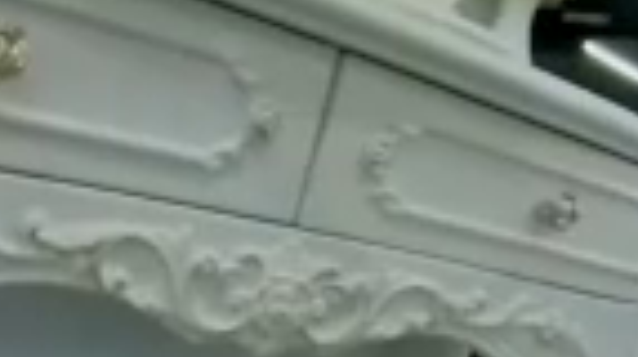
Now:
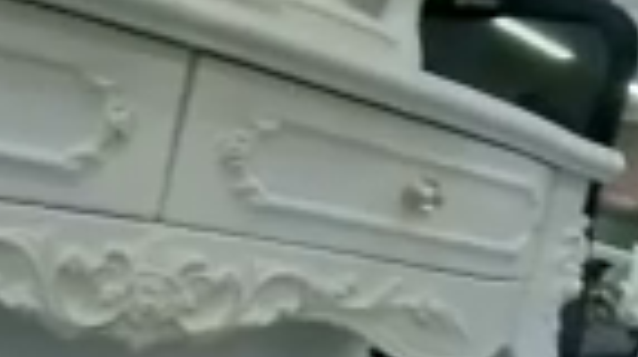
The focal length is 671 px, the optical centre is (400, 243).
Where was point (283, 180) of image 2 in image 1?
[420, 188]
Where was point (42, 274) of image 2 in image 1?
[174, 275]
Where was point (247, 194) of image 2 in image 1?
[384, 201]
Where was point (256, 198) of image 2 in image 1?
[392, 206]
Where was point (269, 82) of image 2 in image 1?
[414, 85]
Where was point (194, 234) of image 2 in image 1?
[328, 240]
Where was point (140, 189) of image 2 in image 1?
[278, 191]
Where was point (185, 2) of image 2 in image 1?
out of view
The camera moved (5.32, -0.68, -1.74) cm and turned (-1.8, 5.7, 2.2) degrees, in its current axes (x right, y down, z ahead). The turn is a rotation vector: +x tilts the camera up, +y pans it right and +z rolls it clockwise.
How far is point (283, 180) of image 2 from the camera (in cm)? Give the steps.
Match in image 1: (420, 188)
Lens distortion: small
With the camera's turn undone = (420, 188) rotated by (1.8, -5.7, -2.2) degrees = (351, 167)
Disparity in x = 351 − 283 = 68 px
Pixels from centre = 351 − 400 = -49 px
Depth = (focal length × move right − pixels from centre × move ahead) / disparity = (671 × 5.32 − (-49) × (-1.74)) / 68 = (3569.72 − 85.26) / 68 = 3484.46 / 68 = 51.2 cm
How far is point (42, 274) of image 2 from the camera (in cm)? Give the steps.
Match in image 1: (174, 275)
Lens distortion: too large to triangulate
Depth ≈ 40.6 cm
